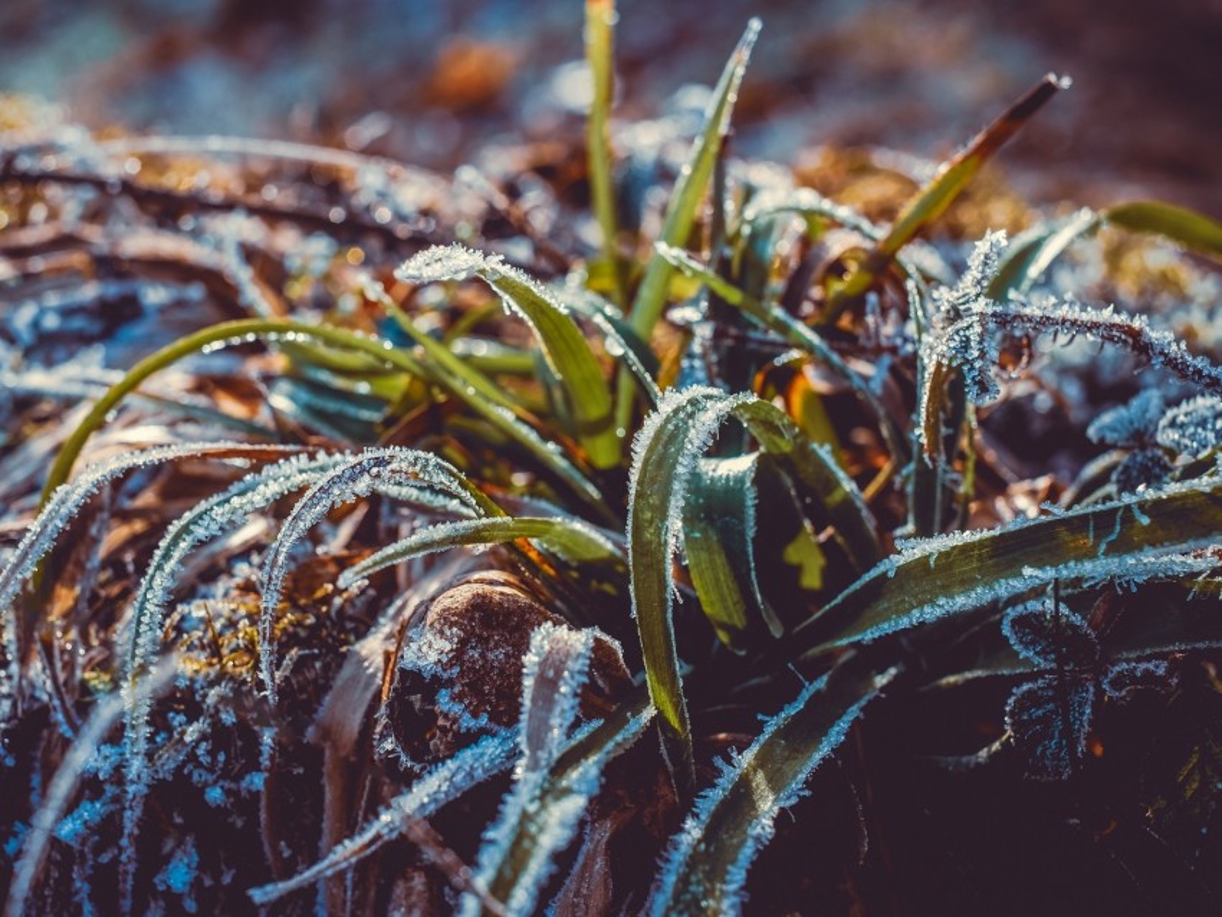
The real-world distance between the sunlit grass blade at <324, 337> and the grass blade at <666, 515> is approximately 7.7 centimetres.
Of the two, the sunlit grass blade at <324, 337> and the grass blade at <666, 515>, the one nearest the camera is the grass blade.
